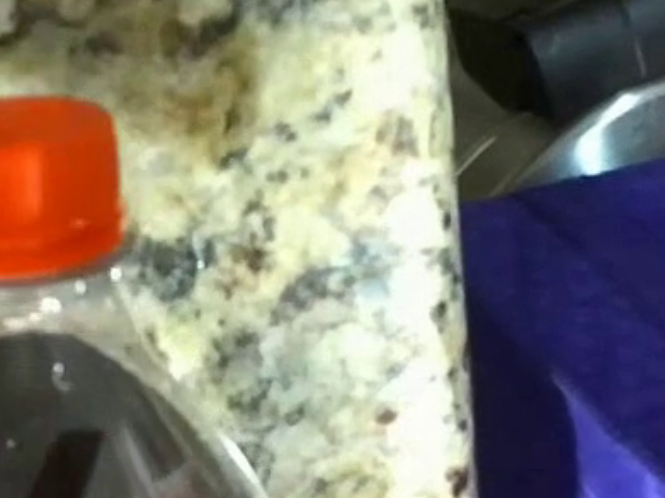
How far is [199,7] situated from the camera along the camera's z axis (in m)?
0.202

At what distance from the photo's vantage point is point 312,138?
0.708 ft

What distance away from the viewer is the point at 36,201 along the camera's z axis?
0.505 feet

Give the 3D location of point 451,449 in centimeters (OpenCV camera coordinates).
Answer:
(2.3, 4.0, 24.7)

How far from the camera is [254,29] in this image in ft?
0.677

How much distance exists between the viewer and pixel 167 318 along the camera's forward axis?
21.7cm

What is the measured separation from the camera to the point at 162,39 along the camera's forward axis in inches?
7.92

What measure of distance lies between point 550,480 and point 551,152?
5.86 inches

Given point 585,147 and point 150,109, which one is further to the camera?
point 585,147

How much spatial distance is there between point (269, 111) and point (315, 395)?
5.5cm

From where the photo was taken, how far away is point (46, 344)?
0.531 feet

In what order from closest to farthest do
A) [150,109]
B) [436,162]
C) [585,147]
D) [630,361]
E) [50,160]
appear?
[50,160]
[150,109]
[436,162]
[630,361]
[585,147]

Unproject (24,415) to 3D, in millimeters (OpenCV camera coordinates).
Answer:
(-40, 22, 159)

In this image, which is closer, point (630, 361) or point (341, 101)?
point (341, 101)

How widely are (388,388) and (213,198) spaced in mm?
53

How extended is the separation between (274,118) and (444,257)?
1.76 inches

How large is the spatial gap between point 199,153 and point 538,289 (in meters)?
0.208

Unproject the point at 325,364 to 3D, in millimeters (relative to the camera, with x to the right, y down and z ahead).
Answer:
(-1, 22, 231)

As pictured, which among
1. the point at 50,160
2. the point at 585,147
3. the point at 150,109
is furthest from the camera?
the point at 585,147

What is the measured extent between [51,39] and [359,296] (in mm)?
73

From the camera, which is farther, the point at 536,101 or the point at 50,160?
the point at 536,101

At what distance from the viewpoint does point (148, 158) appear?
0.206 meters

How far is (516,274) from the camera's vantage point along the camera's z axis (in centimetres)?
40.3
